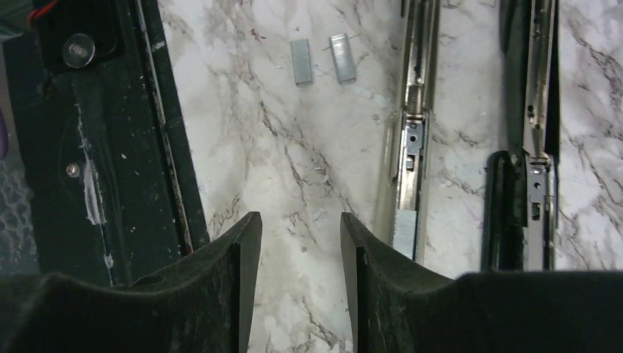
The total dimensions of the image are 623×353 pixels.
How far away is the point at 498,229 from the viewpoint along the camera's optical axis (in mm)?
204

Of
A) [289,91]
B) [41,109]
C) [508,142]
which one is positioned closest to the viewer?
[508,142]

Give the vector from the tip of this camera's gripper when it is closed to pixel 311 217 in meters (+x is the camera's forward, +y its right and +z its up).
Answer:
(0.086, 0.004, -0.010)

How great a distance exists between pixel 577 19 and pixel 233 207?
279mm

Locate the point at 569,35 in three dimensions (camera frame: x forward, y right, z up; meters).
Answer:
(0.219, 0.178, 0.099)

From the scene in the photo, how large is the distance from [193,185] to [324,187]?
10.4 cm

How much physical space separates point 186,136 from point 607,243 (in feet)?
1.008

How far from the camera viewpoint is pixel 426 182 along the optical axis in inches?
8.53

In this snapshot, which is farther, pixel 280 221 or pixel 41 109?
pixel 41 109

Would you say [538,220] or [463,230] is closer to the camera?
[538,220]

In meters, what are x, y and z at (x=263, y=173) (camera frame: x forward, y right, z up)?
(0.243, -0.038, 0.003)

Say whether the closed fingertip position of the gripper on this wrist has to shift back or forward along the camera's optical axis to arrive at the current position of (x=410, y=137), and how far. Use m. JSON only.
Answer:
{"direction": "forward", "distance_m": 0.055}

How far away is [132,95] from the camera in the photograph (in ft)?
0.871

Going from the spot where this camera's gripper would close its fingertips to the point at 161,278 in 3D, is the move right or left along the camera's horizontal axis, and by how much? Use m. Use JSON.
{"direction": "left", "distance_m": 0.031}

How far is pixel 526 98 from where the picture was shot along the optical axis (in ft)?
0.648

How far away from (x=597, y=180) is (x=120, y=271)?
0.353m

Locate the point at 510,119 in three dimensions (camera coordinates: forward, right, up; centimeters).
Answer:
(20.8, 13.0, 3.9)

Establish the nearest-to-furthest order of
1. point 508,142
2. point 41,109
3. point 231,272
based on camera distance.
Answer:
point 231,272 → point 508,142 → point 41,109

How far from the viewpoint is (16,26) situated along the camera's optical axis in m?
0.282

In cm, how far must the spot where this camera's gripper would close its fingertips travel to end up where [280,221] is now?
9.3

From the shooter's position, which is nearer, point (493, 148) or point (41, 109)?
point (493, 148)

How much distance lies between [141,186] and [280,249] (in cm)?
12.6

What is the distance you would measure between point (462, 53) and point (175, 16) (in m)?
0.231

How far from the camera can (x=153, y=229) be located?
0.830 feet

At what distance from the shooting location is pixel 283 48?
0.249 m

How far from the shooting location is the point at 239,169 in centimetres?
24.7

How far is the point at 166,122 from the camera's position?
26.1 centimetres
